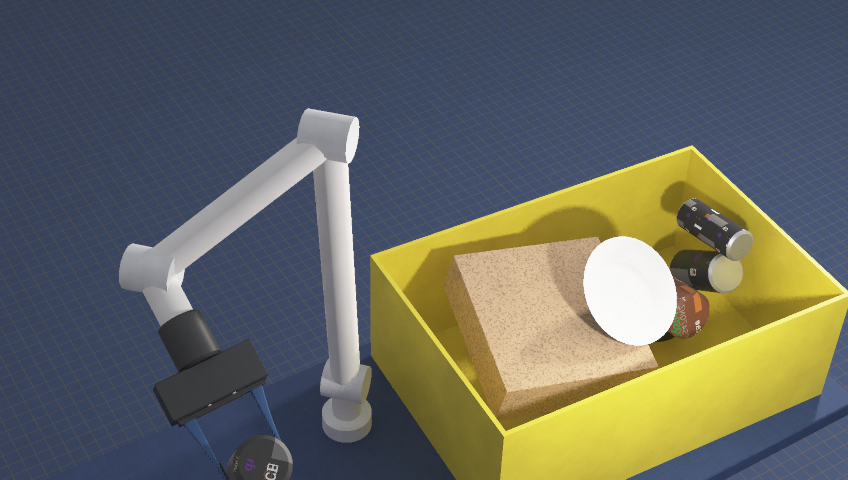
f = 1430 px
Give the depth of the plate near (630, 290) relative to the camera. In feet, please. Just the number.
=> 7.1
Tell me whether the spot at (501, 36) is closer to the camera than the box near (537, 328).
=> Nope
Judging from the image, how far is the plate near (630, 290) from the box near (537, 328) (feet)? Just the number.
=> 0.5
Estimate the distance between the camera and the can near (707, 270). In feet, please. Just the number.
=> 7.4
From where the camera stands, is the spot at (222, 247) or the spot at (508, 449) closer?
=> spot at (508, 449)
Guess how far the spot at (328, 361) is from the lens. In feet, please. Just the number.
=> 7.0
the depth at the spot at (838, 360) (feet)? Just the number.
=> 11.0
